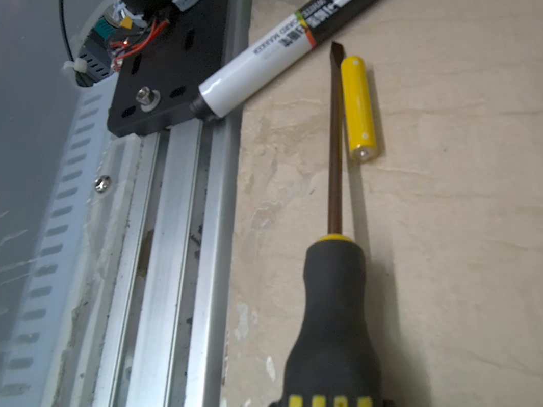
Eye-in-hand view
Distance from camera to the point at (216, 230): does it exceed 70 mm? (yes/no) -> Yes
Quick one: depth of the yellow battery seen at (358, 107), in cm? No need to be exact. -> Roughly 13 cm.
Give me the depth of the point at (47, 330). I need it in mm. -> I'd say 186 mm.
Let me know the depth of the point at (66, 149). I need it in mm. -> Looks like 249 mm.
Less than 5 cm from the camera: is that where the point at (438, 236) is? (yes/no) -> No
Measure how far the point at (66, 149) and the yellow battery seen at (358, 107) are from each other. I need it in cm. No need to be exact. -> It's about 20 cm.
